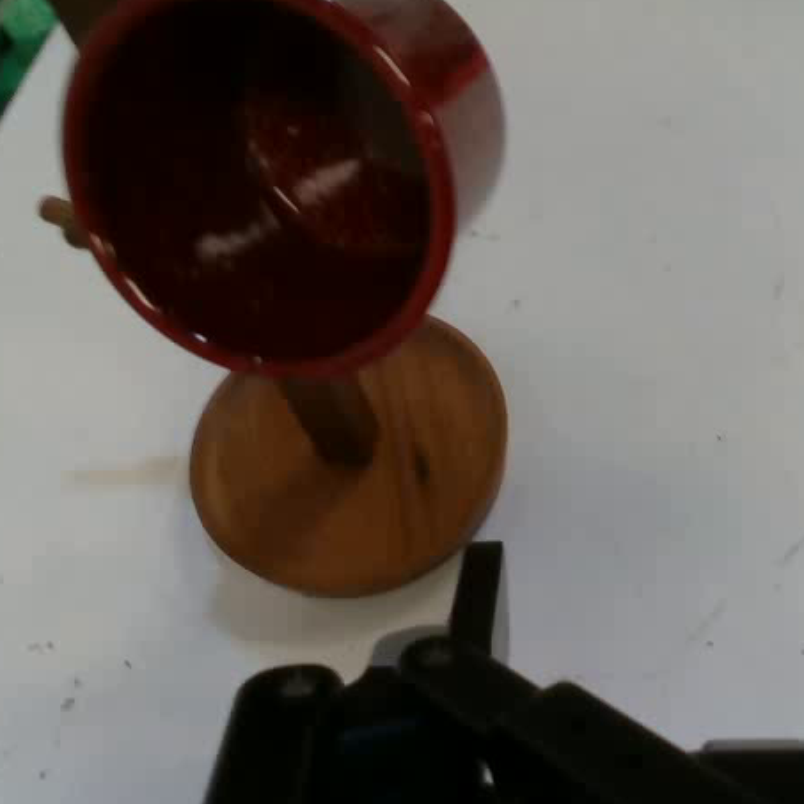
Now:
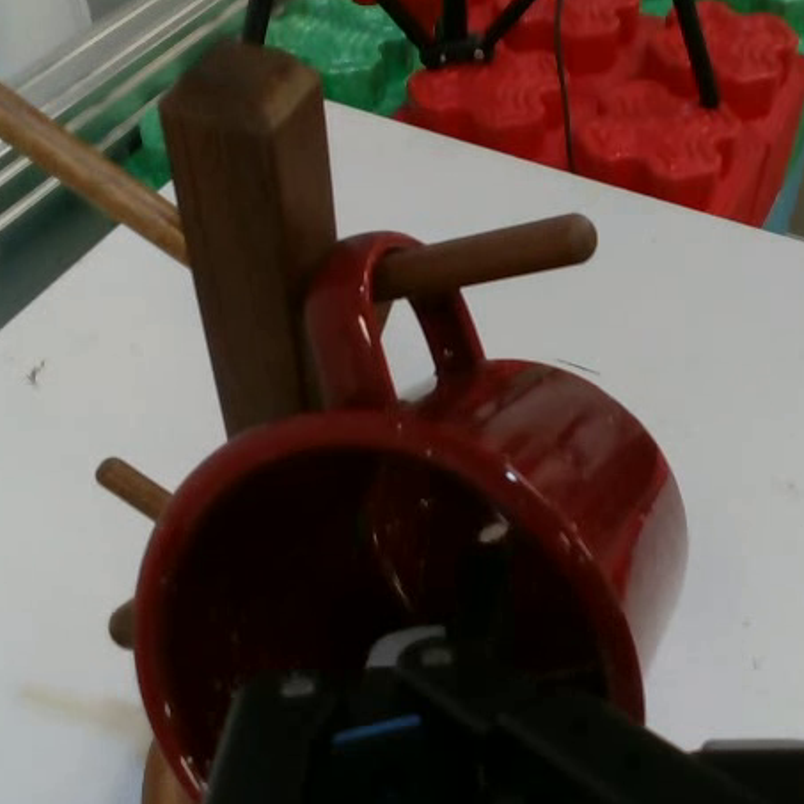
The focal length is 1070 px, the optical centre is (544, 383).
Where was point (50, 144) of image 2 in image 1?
out of view
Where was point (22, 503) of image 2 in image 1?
[17, 344]
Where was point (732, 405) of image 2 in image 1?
[600, 74]
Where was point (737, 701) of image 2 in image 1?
[659, 298]
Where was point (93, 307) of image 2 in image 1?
[15, 177]
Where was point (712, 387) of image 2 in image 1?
[580, 65]
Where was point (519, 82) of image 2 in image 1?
out of view
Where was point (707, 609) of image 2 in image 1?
[618, 239]
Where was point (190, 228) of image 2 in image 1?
out of view
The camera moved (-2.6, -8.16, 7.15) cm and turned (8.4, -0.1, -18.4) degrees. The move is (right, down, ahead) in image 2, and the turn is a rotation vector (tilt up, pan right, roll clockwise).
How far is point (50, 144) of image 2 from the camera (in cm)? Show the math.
Same point in image 1: out of view, so can't triangulate
Depth by eye ≈ 21.1 cm
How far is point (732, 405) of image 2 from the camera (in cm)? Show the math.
Same point in image 1: (600, 74)
Lens distortion: small
Without the rotation = (600, 74) rotated by (-8.4, 0.1, 18.4) degrees = (668, 268)
Disparity in y = 268 − 405 = -137 px
Pixels from centre = 268 − 383 = -115 px
Depth = (focal length × move down − pixels from centre × move ahead) ÷ disparity = (1070 × (-8.16) − (-115) × 7.15) ÷ (-137) = (-8731.2 − (-822.25)) ÷ (-137) = -7908.95 ÷ (-137) = 57.7 cm
